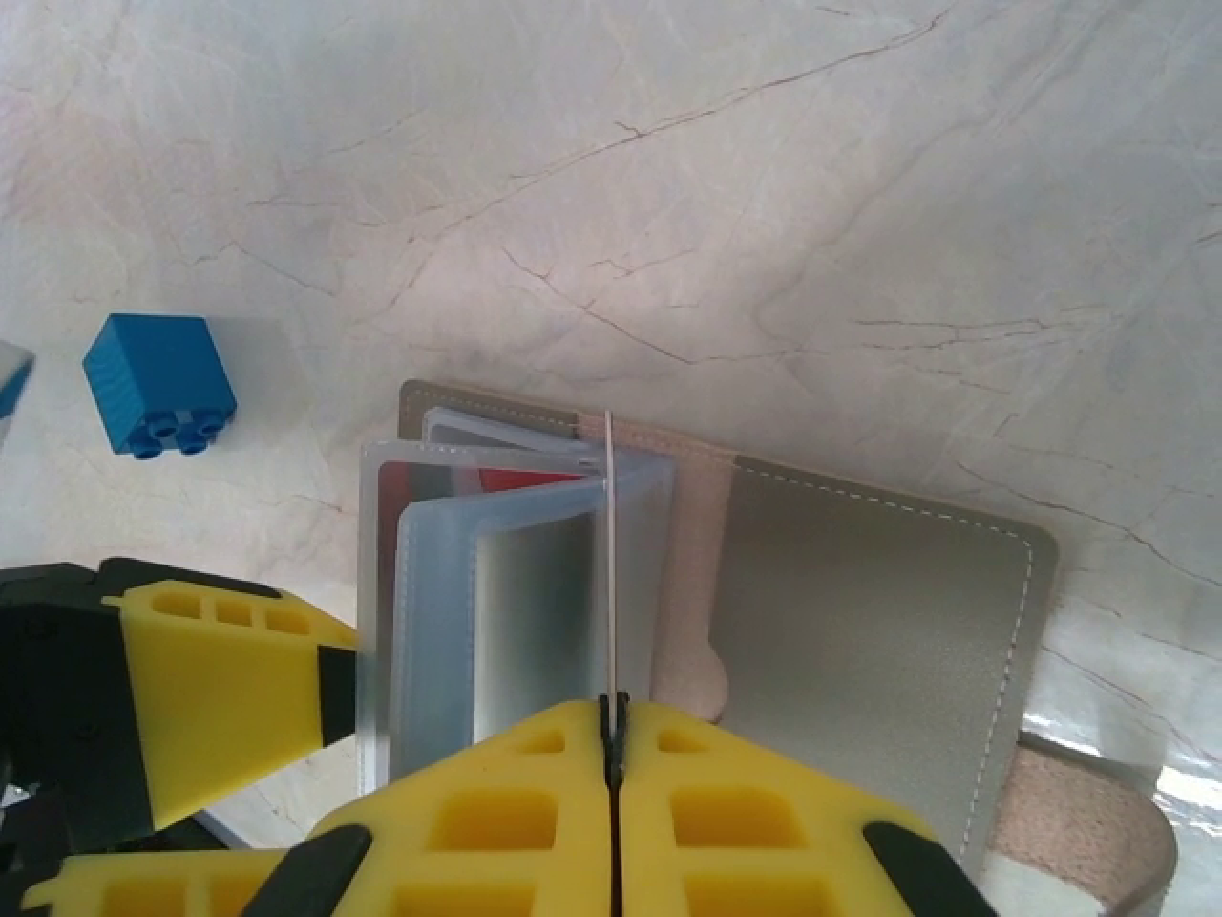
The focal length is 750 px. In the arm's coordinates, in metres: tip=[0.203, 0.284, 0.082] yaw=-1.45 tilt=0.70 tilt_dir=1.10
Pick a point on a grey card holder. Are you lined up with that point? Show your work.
Grey card holder: pixel (860, 612)
Where the gripper would land if lowered straight down: (810, 610)
Error right in the image ≈ 0.009 m
Error up in the image ≈ 0.001 m
Image right, in the arm's axes = (cos(yaw), sin(yaw)) = (cos(-1.45), sin(-1.45)) = (0.121, -0.993)
Image up, in the arm's axes = (-sin(yaw), cos(yaw)) = (0.993, 0.121)
Move = error right × image right + error up × image up = 0.009 × (0.121, -0.993) + 0.001 × (0.993, 0.121) = (0.002, -0.009) m
Goal = tip + move = (0.203, 0.284) + (0.002, -0.009) = (0.205, 0.275) m
Length of the move = √(0.002² + (-0.009)²) = 0.009 m
Lined up (within 0.02 m)? 0.009 < 0.02, so yes
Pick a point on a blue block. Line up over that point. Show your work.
Blue block: pixel (159, 381)
Where the gripper would land if lowered straight down: (810, 610)
Error right in the image ≈ -0.218 m
Error up in the image ≈ 0.051 m
Image right, in the arm's axes = (cos(yaw), sin(yaw)) = (cos(-1.45), sin(-1.45)) = (0.121, -0.993)
Image up, in the arm's axes = (-sin(yaw), cos(yaw)) = (0.993, 0.121)
Move = error right × image right + error up × image up = -0.218 × (0.121, -0.993) + 0.051 × (0.993, 0.121) = (0.024, 0.223) m
Goal = tip + move = (0.203, 0.284) + (0.024, 0.223) = (0.227, 0.507) m
Length of the move = √(0.024² + 0.223²) = 0.224 m
Lined up to begin with (within 0.02 m)? 0.224 ≥ 0.02, so no
